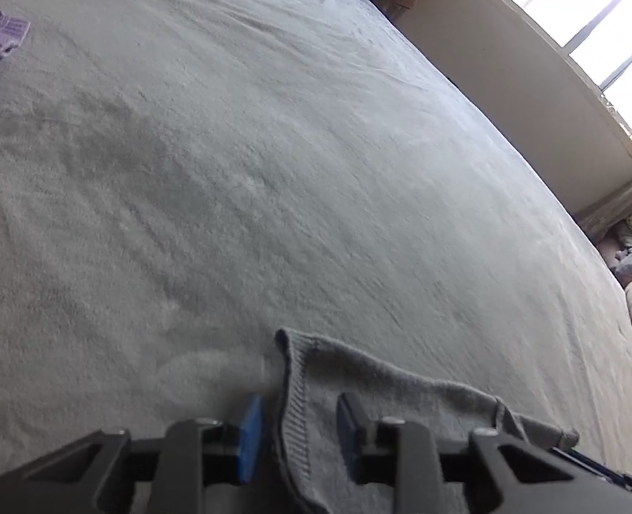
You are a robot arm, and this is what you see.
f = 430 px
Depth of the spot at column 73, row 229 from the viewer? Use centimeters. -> Approximately 16.6 centimeters.
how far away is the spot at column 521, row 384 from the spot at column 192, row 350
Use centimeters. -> Approximately 29.0 centimeters.
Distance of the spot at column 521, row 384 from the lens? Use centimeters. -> Approximately 33.0 centimeters.
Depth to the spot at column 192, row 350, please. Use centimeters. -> Approximately 16.7 centimeters.
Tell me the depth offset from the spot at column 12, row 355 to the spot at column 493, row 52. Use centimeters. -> Approximately 182.7 centimeters.
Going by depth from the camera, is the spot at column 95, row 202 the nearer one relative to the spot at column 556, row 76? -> Yes.
